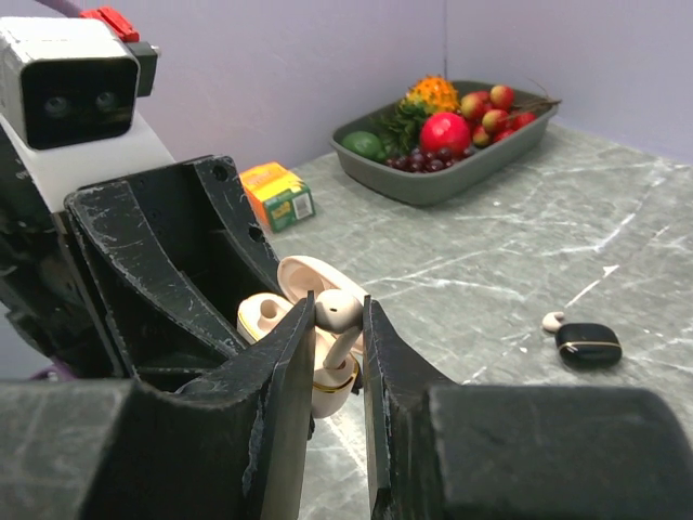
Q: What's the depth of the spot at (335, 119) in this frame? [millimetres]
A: 812 millimetres
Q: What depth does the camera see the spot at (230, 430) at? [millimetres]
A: 47 millimetres
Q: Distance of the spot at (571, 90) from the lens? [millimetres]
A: 720 millimetres
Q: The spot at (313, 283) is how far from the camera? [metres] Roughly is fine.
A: 0.17 metres
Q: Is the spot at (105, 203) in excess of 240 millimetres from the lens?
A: No
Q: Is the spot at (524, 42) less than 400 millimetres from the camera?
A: No
